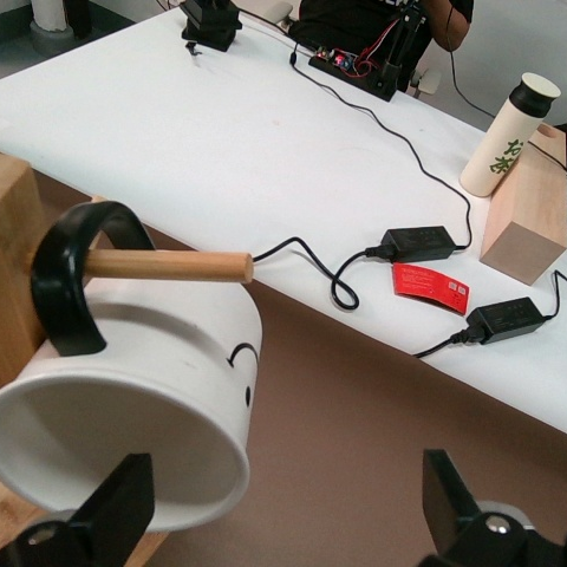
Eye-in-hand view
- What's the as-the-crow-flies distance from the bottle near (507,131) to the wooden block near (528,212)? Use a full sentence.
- Measured point to point, the bottle and the wooden block are 16.3 cm apart.
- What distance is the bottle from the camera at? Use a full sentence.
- From the viewpoint of this photo, the bottle is 76.9 cm away.
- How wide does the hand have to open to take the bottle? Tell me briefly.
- For the bottle, the width is 6.2 cm.
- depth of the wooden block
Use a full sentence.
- The estimated depth of the wooden block from the camera is 70.0 cm.
